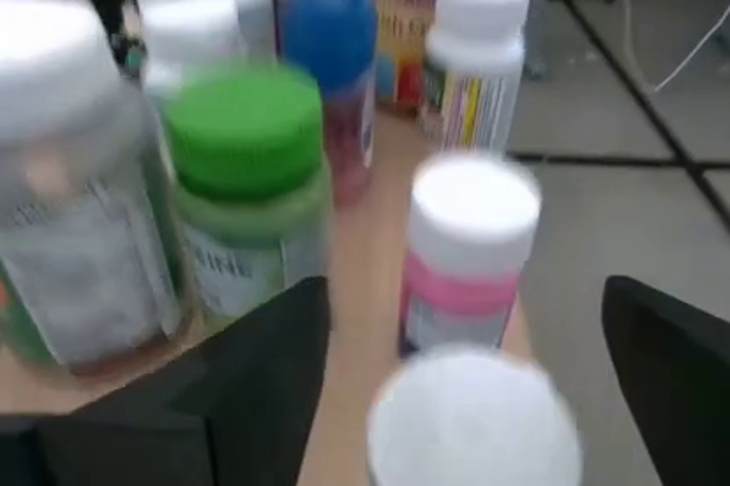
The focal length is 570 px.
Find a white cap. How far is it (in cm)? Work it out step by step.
Pixel: (475, 194)
Opposite edges: (411, 207), (536, 221)
Size in the image = sqrt((536 - 411)**2 + (221 - 207)**2) = 126 px
Real size ~ 3.4 cm
Depth = focal length * real size / size in the image = 570 * 3.4 / 126 = 15.4 cm
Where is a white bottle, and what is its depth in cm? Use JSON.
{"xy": [475, 37], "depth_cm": 25.4}
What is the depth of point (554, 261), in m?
1.63
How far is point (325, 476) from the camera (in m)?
0.17
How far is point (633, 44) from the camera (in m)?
2.88
